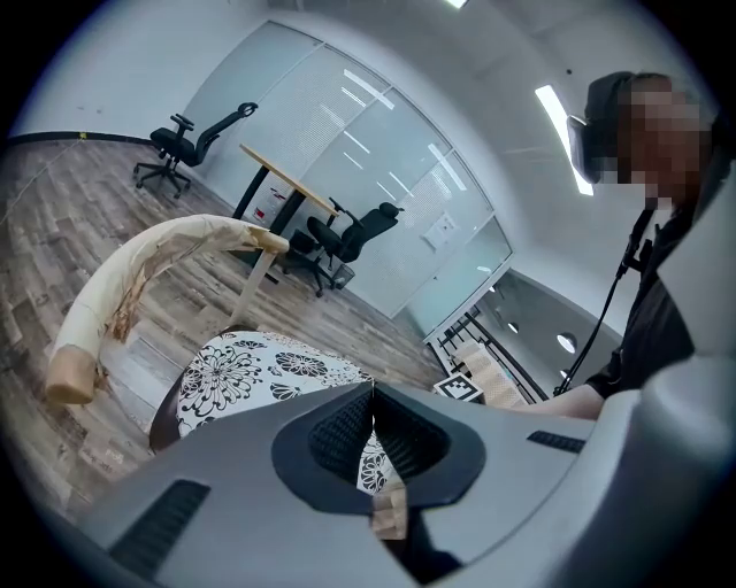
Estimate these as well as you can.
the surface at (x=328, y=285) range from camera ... 2.1 m
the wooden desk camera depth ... 0.9 m
